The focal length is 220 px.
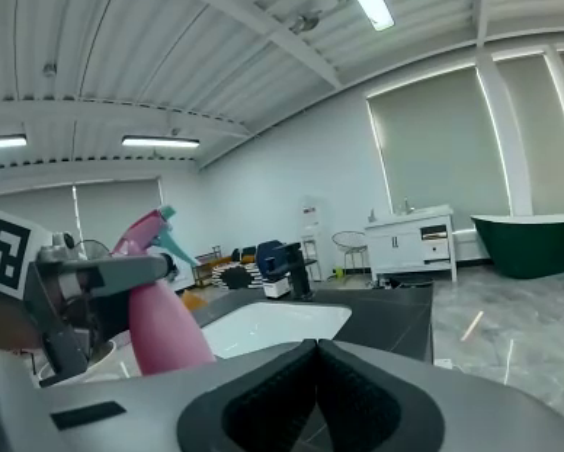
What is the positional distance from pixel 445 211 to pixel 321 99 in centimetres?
249.5

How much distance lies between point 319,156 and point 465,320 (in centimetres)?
293.0

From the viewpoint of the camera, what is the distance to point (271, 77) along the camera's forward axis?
103.42 inches

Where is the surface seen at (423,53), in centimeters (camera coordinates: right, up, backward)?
(165.4, 217.2, -194.8)

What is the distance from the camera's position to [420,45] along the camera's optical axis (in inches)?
76.51

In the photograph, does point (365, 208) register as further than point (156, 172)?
No

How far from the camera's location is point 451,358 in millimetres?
988

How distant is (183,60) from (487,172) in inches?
149.00

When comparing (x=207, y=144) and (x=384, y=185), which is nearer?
(x=384, y=185)

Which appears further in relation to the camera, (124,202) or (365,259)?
(124,202)

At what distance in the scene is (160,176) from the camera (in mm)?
4635

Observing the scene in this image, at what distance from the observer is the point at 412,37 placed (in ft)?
6.206

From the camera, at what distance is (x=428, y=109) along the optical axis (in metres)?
2.326

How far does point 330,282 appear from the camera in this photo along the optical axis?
308.4 centimetres

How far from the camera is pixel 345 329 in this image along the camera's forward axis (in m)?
0.454

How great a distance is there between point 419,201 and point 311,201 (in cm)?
159.4

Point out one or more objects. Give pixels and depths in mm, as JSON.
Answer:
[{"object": "bottle", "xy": [163, 327], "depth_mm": 199}]

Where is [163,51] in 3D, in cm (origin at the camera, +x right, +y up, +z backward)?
(-124.7, 174.1, -179.8)
